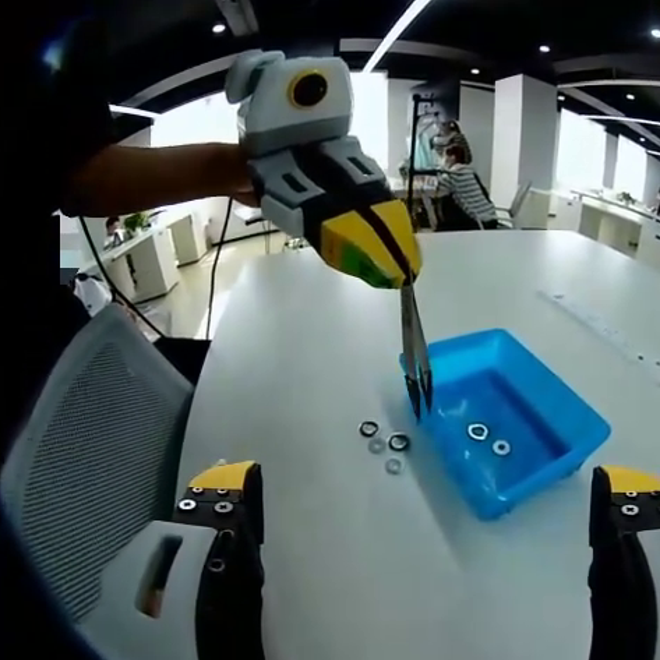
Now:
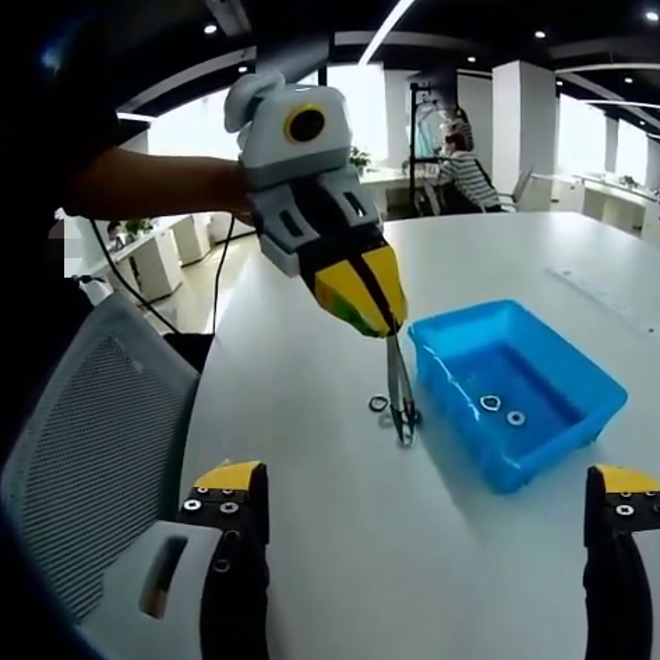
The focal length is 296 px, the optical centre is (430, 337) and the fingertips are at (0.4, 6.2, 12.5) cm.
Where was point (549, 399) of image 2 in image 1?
[535, 429]
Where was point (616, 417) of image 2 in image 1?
[598, 451]
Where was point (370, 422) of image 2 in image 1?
[361, 445]
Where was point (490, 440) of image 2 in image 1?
[476, 469]
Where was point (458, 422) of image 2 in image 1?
[445, 450]
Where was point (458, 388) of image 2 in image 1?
[447, 417]
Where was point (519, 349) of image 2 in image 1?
[508, 377]
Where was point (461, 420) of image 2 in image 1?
[448, 449]
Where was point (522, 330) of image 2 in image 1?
[512, 359]
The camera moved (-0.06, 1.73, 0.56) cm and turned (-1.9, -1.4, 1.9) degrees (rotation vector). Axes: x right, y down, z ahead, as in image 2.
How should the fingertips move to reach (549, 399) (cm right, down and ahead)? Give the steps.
Match in image 1: (535, 429)
Lens distortion: too large to triangulate
Estimated depth: about 25.6 cm
Right of the camera: about 11.1 cm
Down from the camera: about 5.9 cm
From the fingertips = (right, down, depth) - fingertips = (11.1, 5.9, 25.6) - (0.4, 6.2, 12.5) = (10.7, -0.3, 13.1) cm
Between the fingers? no
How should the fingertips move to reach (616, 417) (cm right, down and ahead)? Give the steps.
Match in image 1: (598, 451)
Lens distortion: too large to triangulate
Estimated depth: about 23.3 cm
Right of the camera: about 17.6 cm
Down from the camera: about 7.7 cm
From the fingertips = (right, down, depth) - fingertips = (17.6, 7.7, 23.3) - (0.4, 6.2, 12.5) = (17.2, 1.5, 10.8) cm
Between the fingers? no
